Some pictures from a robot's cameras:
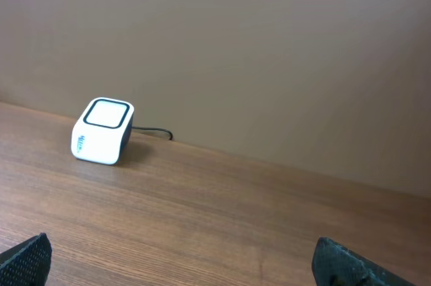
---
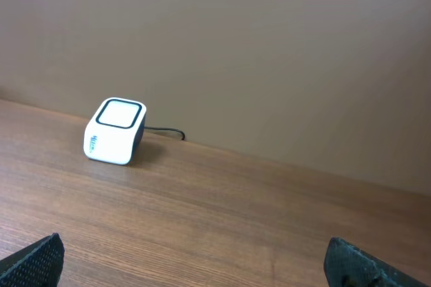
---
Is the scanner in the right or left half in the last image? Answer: Left
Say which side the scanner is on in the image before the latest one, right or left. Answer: Left
